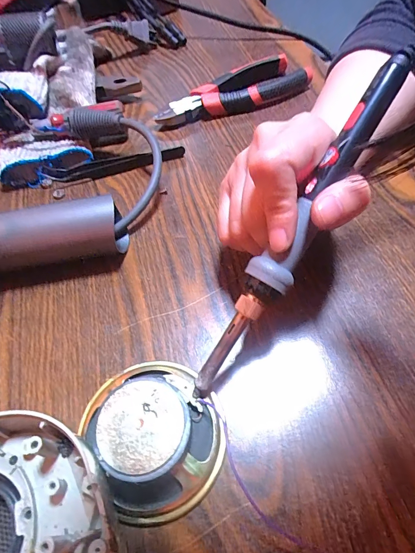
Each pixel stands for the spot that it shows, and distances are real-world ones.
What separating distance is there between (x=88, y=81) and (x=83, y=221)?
204mm

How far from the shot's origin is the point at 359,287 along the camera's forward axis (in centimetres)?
21.0

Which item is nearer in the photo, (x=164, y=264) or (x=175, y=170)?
(x=164, y=264)

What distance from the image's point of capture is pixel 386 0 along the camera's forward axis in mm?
274

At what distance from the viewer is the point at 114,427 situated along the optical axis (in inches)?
5.79

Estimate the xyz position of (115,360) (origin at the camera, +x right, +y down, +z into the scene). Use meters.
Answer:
(-0.053, 0.049, 0.192)

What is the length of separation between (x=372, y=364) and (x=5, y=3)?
1.819 ft

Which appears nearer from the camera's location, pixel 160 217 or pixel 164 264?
pixel 164 264

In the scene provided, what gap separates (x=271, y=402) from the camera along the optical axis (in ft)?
0.569

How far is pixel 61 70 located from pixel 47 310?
10.13 inches

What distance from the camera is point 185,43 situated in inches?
16.66

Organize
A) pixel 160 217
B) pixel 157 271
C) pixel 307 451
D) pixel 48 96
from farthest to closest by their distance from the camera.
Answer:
pixel 48 96 > pixel 160 217 > pixel 157 271 > pixel 307 451

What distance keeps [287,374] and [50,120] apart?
28.7 cm

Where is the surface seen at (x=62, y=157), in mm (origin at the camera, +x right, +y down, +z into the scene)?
(-121, -99, 285)

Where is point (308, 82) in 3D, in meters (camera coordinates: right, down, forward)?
(0.102, -0.195, 0.347)

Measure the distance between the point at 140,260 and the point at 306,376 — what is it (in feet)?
0.434

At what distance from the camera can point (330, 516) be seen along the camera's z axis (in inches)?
5.57

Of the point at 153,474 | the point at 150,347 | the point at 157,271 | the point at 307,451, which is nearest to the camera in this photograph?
the point at 153,474

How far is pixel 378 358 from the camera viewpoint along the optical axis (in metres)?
0.183

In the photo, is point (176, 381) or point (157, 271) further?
point (157, 271)

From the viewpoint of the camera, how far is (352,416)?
0.540 ft

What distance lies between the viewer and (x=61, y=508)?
132 millimetres

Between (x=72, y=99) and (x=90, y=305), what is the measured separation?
226 millimetres
